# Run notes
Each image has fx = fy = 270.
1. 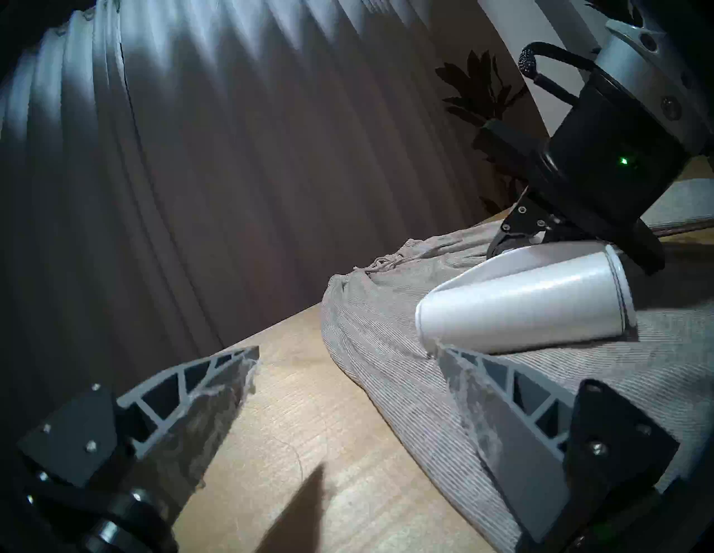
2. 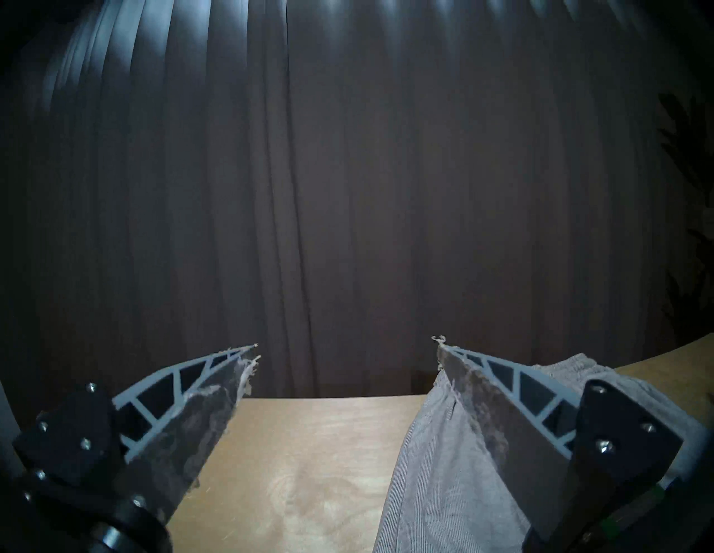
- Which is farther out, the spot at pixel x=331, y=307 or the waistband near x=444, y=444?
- The spot at pixel x=331, y=307.
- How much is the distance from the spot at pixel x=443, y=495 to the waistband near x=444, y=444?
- 0.075 meters.
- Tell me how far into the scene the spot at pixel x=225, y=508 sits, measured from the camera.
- 0.236 meters.
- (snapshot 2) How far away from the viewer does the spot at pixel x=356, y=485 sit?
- 0.267 meters.
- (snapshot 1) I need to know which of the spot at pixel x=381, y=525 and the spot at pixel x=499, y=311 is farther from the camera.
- The spot at pixel x=499, y=311.
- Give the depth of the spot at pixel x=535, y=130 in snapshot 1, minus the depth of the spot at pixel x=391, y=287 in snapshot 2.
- 0.227 meters.
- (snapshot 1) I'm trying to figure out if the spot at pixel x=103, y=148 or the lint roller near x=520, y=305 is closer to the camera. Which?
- The lint roller near x=520, y=305.
